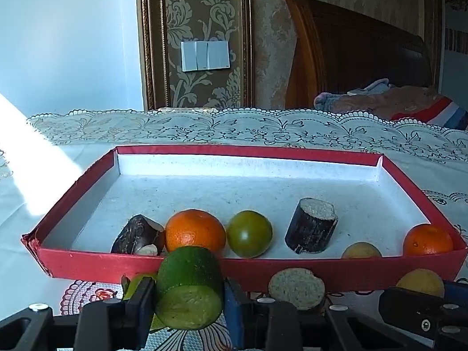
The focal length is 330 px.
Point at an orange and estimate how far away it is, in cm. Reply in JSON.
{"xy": [190, 227], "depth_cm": 22.3}
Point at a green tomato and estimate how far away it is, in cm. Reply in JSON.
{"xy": [250, 233], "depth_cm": 23.0}
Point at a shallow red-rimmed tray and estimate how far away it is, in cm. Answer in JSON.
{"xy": [378, 203], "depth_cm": 30.3}
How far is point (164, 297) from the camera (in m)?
0.141
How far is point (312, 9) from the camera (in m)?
1.087
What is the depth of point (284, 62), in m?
1.183
